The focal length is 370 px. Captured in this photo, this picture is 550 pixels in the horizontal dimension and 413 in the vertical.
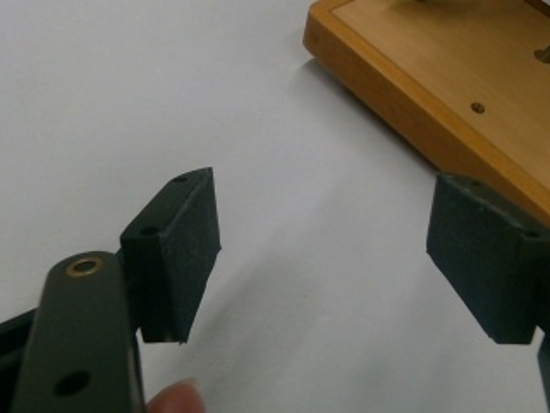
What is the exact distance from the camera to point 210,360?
118 mm

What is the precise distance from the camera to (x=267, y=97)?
0.588 ft

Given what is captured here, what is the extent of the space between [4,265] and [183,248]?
0.088 m

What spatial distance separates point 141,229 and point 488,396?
4.63 inches

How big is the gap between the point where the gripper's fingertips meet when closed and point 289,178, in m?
0.049

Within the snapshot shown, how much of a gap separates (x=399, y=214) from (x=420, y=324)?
0.044 meters

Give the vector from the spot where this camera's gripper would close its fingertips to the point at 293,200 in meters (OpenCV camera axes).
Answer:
(-0.004, 0.002, 0.043)

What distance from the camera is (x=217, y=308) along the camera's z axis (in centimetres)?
12.7

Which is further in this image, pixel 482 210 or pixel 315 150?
pixel 315 150

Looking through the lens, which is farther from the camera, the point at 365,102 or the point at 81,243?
the point at 365,102

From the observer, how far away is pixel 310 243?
0.462 ft

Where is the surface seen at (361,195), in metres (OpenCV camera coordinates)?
(0.036, -0.005, 0.153)

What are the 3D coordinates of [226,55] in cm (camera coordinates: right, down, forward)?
(-2.5, -7.7, 19.2)

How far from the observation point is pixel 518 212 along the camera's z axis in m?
0.076

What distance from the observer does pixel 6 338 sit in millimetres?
65

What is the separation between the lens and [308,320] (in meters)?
0.126

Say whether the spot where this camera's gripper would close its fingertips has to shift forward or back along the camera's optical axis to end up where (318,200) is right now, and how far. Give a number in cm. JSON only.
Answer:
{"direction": "forward", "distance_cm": 4.4}

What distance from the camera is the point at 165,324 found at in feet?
0.255

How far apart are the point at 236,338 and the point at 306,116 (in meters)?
0.104

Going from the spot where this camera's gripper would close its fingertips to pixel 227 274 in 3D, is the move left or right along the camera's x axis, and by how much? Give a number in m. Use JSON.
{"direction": "left", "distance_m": 0.028}

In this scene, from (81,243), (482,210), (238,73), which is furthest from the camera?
(238,73)

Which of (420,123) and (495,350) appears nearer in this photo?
(495,350)

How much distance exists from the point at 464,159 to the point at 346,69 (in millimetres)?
65

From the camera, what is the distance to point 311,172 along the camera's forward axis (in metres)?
0.158

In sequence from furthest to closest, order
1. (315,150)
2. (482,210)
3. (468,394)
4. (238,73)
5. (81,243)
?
(238,73)
(315,150)
(81,243)
(468,394)
(482,210)

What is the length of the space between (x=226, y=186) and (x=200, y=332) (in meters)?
0.057

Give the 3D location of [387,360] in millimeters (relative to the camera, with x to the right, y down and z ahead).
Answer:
(37, 51, 120)
